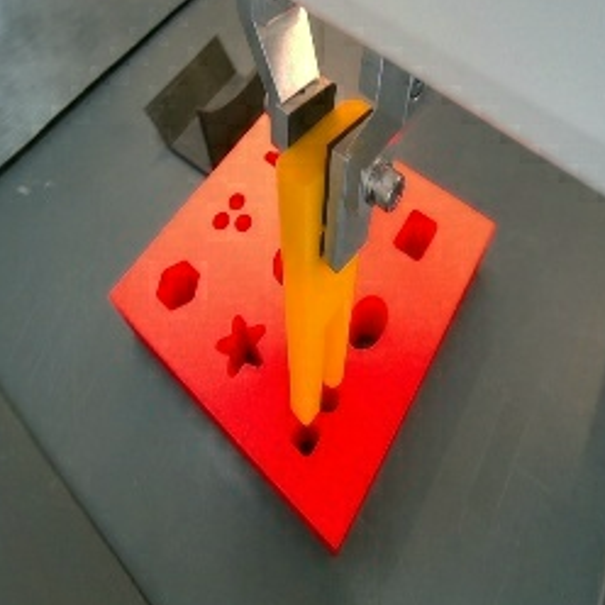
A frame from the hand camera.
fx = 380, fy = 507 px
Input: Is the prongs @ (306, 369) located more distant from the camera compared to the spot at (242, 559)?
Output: no
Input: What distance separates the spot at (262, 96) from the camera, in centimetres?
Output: 41.6cm
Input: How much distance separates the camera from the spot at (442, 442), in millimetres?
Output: 297mm
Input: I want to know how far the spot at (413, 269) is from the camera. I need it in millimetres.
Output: 301mm
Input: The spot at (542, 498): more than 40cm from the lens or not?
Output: no
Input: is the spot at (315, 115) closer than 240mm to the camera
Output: yes
